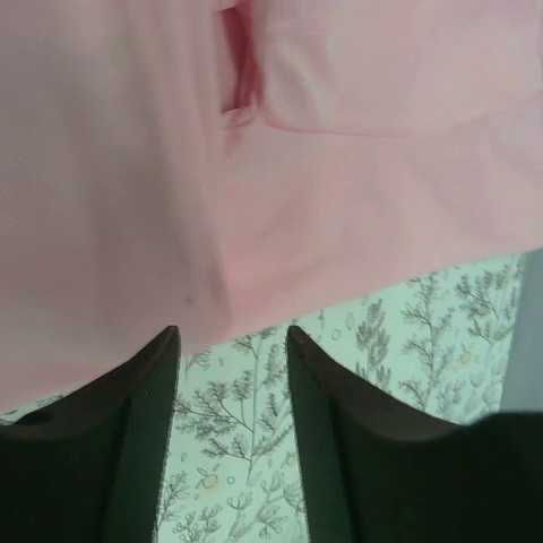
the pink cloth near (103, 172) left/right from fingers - 5.1 cm left.
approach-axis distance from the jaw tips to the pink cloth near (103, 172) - 6.1 cm.
